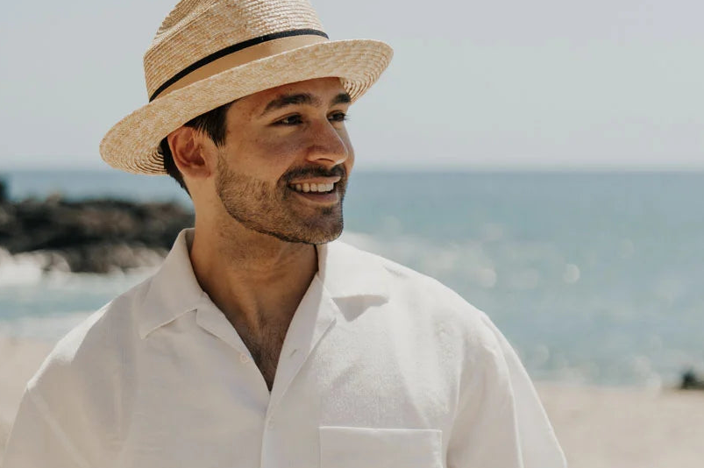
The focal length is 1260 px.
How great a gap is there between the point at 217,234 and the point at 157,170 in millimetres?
388

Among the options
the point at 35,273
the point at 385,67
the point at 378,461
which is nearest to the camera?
the point at 378,461

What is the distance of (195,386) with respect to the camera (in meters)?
2.00

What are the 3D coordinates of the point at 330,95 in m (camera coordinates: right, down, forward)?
(-0.04, -0.23, 2.10)

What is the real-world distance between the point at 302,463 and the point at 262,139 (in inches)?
20.9

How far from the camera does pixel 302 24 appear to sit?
2.15 metres

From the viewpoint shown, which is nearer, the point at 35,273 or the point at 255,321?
the point at 255,321

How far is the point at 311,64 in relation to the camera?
2.04 metres

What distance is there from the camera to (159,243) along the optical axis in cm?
4441

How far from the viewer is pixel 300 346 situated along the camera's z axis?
2.00m

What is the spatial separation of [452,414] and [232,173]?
1.76ft

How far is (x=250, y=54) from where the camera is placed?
2092 mm

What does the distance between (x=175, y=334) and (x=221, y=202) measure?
0.25m

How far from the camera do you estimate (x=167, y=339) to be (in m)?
2.04

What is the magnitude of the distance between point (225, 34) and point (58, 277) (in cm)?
3863

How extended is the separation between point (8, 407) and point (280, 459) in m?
12.0

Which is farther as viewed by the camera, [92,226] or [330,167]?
[92,226]

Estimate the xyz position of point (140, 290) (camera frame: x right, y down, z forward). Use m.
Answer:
(-0.36, 0.10, 2.15)

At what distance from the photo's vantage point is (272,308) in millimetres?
2143

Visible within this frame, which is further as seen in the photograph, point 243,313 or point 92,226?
point 92,226

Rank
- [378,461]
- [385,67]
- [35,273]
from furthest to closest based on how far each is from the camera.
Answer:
[35,273], [385,67], [378,461]

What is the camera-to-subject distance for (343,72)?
2.11 meters

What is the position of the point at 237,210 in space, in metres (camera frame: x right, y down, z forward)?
(-0.19, -0.04, 2.11)
